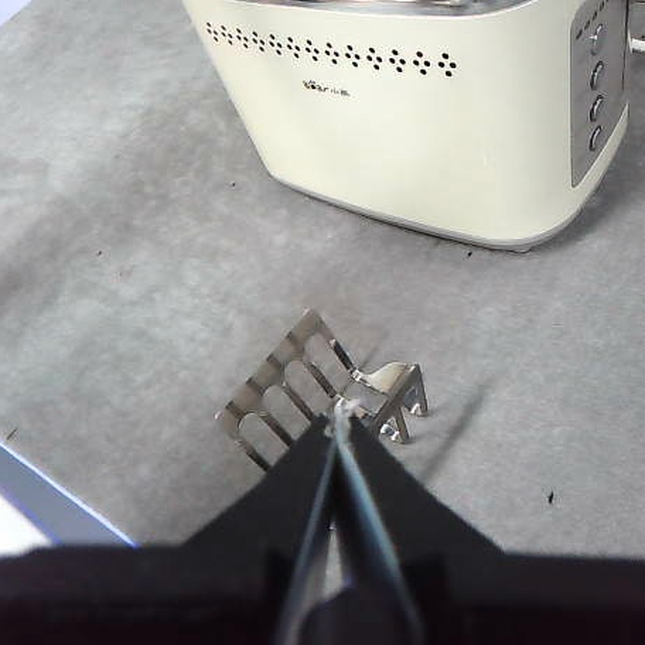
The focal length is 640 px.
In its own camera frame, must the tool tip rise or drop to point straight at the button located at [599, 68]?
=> up
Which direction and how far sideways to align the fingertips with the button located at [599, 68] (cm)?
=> right: 12.7
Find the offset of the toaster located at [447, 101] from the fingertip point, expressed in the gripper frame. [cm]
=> right: 5.0, up: 5.2 and forward: 21.3
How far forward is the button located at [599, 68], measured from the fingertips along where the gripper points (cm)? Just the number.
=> 22.9
